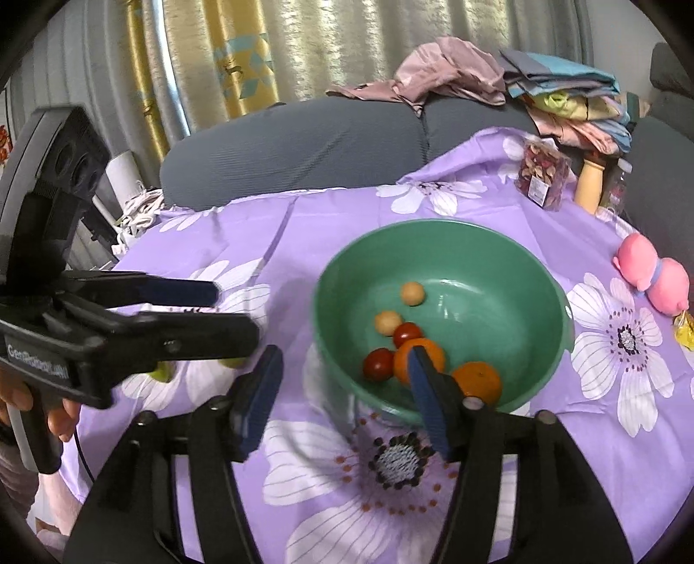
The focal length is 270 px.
how far away is the point at column 217, row 145 from the camera in this shot
A. 23 inches
B. 12 inches
=> A
Guess how far the point at column 399, row 113 is from the lens.
A. 9 inches
B. 42 inches
C. 90 inches
D. 20 inches
=> D
Work out whether the point at column 415, row 302 or the point at column 184, row 422 is the more distant one.
A. the point at column 415, row 302
B. the point at column 184, row 422
=> A
Find the distance between the point at column 568, row 359 and the camera.
A. 31 inches
B. 16 inches
C. 8 inches
D. 61 inches
=> C
Which is farther out, the point at column 167, row 303 or the point at column 554, row 368?
A. the point at column 167, row 303
B. the point at column 554, row 368
=> A
The point at column 167, row 303 to the point at column 184, row 422, how far?
A. 2 inches
B. 4 inches
=> B
